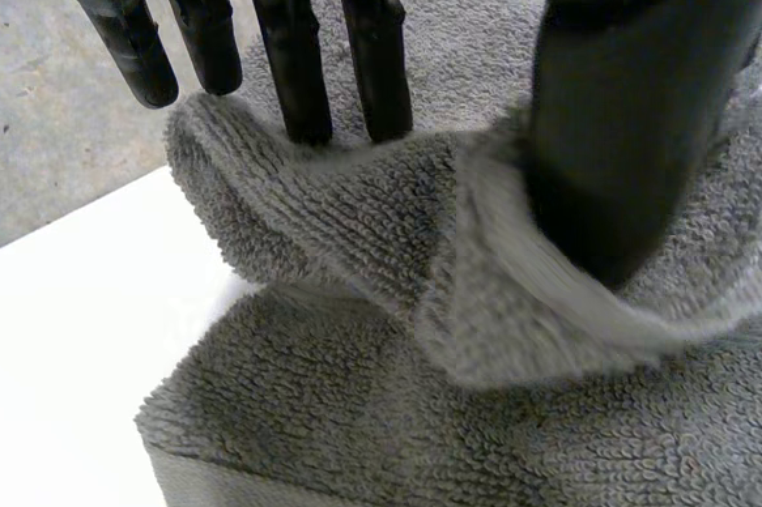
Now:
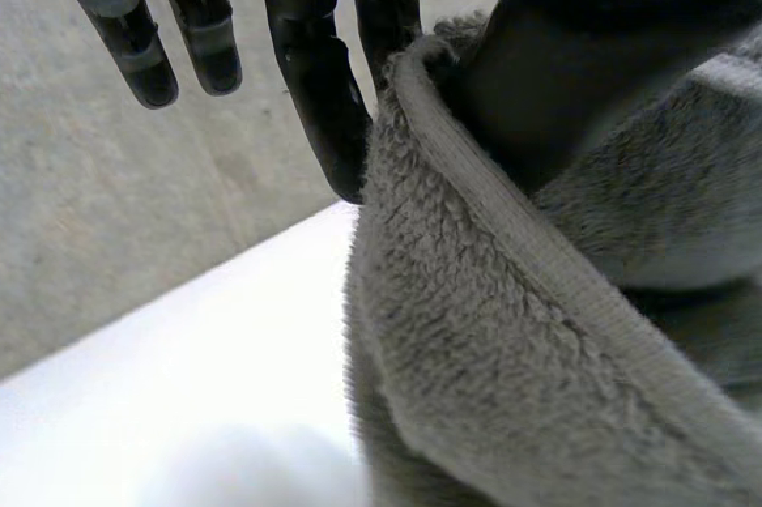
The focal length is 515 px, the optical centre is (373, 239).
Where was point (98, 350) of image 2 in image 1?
[72, 225]
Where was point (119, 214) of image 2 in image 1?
[92, 82]
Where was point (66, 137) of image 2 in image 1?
out of view
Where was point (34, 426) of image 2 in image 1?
out of view
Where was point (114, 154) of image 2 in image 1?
[80, 11]
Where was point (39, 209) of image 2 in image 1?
[1, 72]
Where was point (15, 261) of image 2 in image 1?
out of view
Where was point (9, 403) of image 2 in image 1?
out of view
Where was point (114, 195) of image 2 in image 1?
[84, 59]
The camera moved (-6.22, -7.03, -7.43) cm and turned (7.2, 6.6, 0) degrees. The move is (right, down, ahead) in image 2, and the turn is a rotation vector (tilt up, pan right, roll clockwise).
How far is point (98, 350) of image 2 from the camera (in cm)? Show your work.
Same point in image 1: (72, 225)
Lens distortion: small
Corrected for the turn = (72, 225) rotated by (-7.2, -6.6, 0) degrees = (-15, 291)
Parallax in x = -15 − 98 = -113 px
Pixels from centre = -15 − 373 = -388 px
Depth = (focal length × move right − pixels from centre × move ahead) ÷ parallax = (515 × (-6.22) − (-388) × (-7.43)) ÷ (-113) = (-3203.3 − 2882.84) ÷ (-113) = -6086.14 ÷ (-113) = 53.9 cm
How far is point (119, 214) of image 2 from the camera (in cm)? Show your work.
Same point in image 1: (92, 82)
Lens distortion: small
Corrected for the turn = (92, 82) rotated by (-7.2, -6.6, 0) degrees = (20, 142)
Parallax in x = 20 − 119 = -99 px
Pixels from centre = 20 − 373 = -353 px
Depth = (focal length × move right − pixels from centre × move ahead) ÷ parallax = (515 × (-6.22) − (-353) × (-7.43)) ÷ (-99) = (-3203.3 − 2622.79) ÷ (-99) = -5826.09 ÷ (-99) = 58.8 cm
